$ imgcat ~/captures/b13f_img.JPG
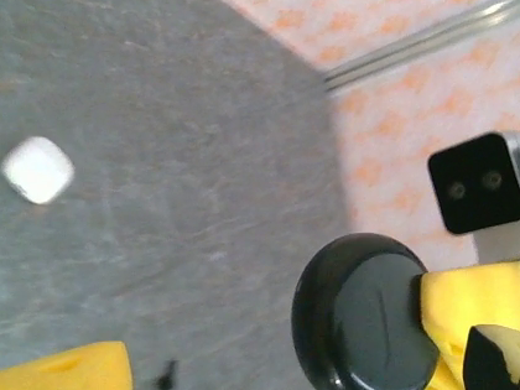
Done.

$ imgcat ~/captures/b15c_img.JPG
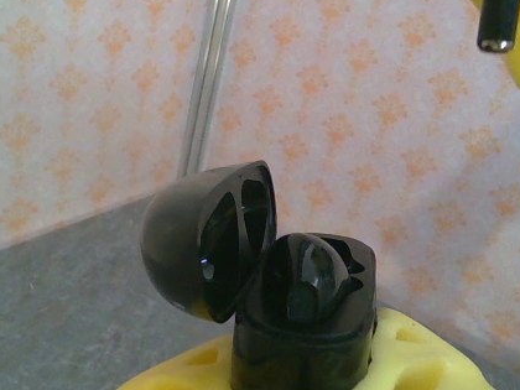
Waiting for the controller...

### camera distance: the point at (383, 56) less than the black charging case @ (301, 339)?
no

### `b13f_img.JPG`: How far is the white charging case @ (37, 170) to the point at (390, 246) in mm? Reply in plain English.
The real-world distance between the white charging case @ (37, 170) and the point at (390, 246) is approximately 315 mm.

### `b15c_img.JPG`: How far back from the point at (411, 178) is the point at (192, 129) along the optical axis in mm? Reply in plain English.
The distance from the camera to the point at (192, 129) exceeds that to the point at (411, 178) by 179 mm.

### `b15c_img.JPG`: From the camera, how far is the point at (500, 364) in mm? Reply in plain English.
From the look of it, the point at (500, 364) is 751 mm from the camera.

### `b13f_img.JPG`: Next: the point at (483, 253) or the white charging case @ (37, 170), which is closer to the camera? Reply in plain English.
Of the point at (483, 253) and the white charging case @ (37, 170), the shallower in depth is the point at (483, 253).

